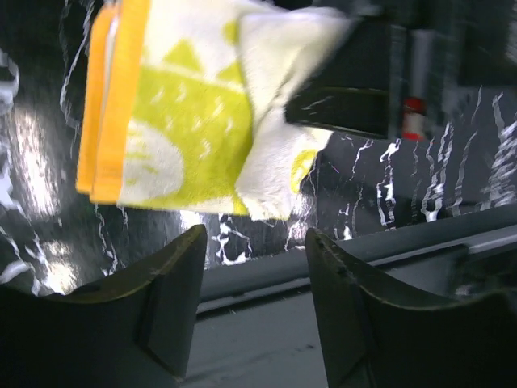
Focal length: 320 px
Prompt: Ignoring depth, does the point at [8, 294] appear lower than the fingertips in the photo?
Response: Yes.

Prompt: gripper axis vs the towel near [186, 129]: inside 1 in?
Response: No.

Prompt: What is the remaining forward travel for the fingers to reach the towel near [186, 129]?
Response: About 0.074 m.

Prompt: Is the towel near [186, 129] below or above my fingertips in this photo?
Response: Above.

